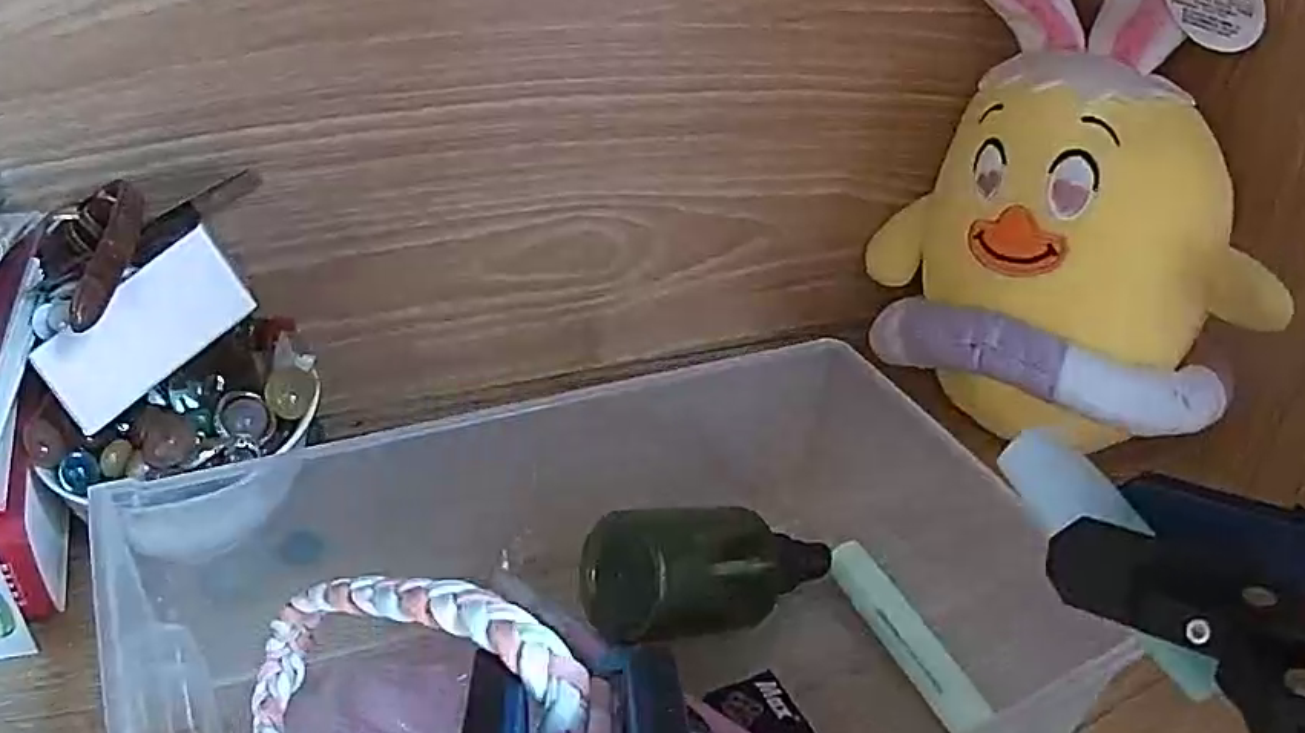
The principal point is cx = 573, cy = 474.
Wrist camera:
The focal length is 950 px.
> xyz of the dark green bottle relative to the camera, in centimetres, axes x right, y down, z forward.
(2.4, 3.8, 27.5)
